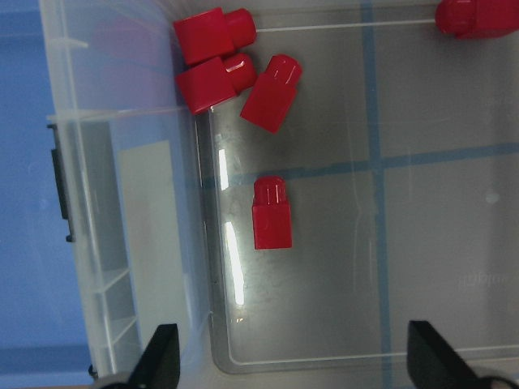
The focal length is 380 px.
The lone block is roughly 3.1 centimetres across.
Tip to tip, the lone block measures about 5.8 centimetres.
